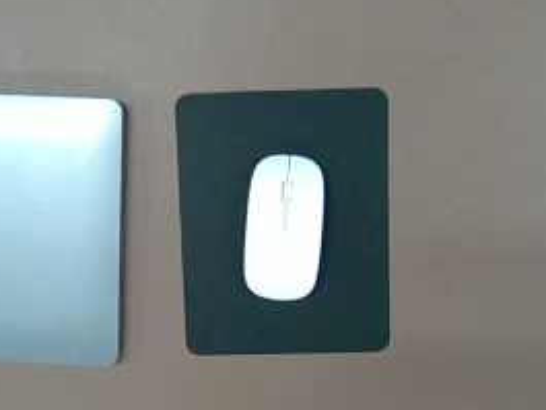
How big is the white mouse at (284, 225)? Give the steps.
Real size ~ 11.3 cm
Edge pixels: (278, 300), (290, 154)
Size in pixels = sqrt((290 - 278)**2 + (300 - 154)**2) = 146 px
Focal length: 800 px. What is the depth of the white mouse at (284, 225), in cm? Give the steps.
Distance from the camera = focal length * real size / size in pixels = 800 * 11.3 / 146 = 61.9 cm
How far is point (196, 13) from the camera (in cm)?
61.0
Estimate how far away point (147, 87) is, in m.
0.619
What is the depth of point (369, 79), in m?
0.615
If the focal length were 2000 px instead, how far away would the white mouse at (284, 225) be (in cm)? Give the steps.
Distance from the camera = focal length * real size / size in pixels = 2000 * 11.3 / 146 = 154.8 cm
